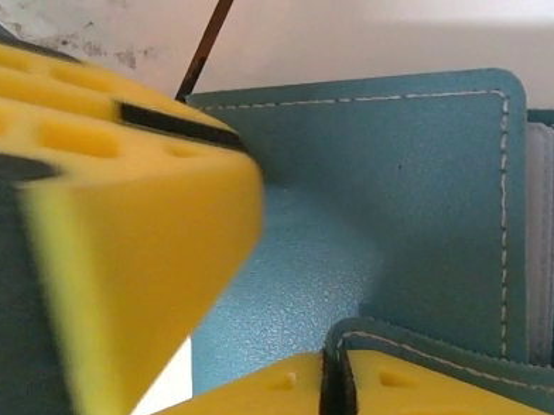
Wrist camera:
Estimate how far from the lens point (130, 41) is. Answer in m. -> Depth: 0.14 meters.
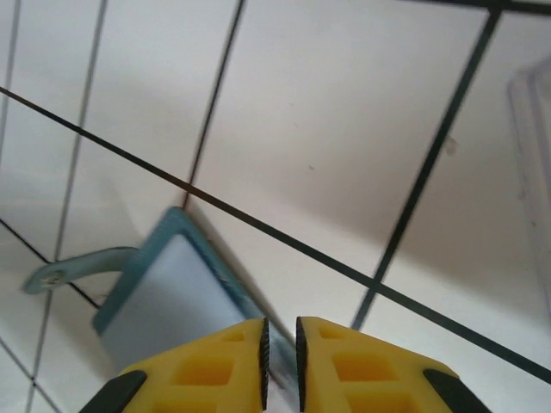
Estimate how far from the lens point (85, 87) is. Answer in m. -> Depth: 0.21 meters.
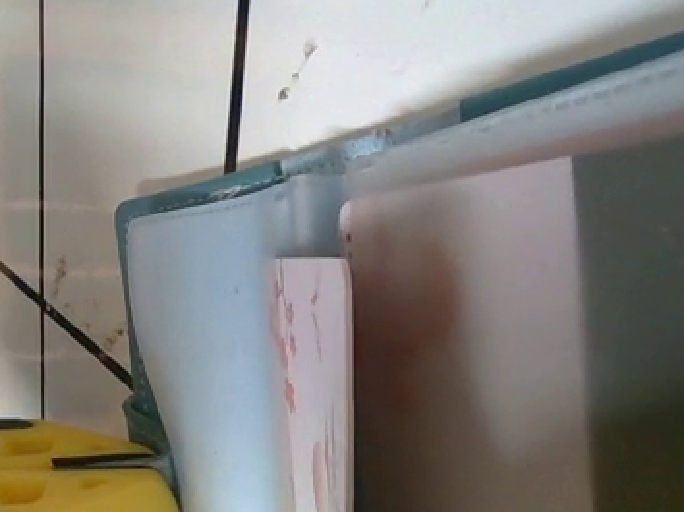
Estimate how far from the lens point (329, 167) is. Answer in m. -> Depth: 0.12 meters.
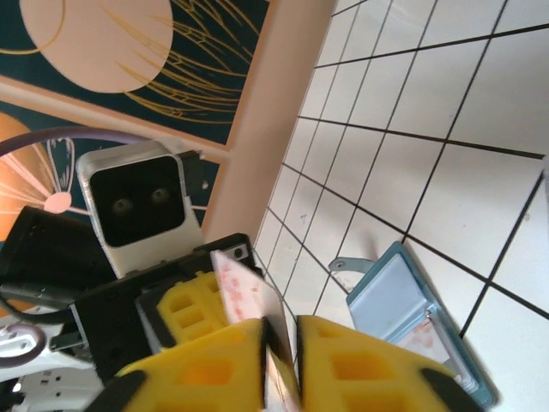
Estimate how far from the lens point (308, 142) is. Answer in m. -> Depth: 0.62 meters.
